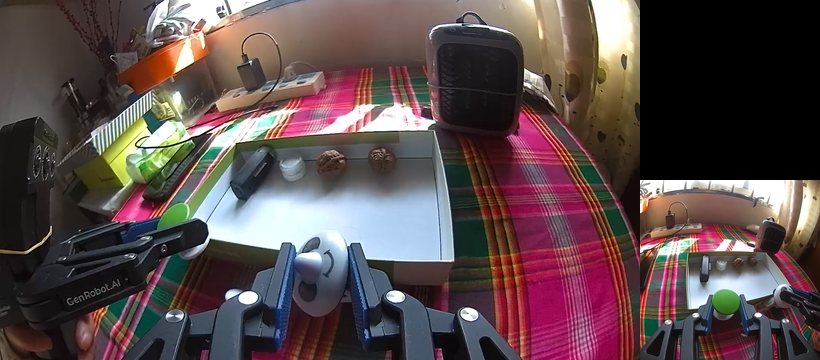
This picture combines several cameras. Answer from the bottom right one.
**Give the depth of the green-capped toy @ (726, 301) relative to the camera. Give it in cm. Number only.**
9.9

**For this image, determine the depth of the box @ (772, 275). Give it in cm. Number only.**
26.8

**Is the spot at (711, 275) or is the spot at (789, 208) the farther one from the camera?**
spot at (789, 208)

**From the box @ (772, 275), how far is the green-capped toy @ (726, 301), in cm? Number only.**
21.6

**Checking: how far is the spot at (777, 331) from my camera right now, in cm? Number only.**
6.1

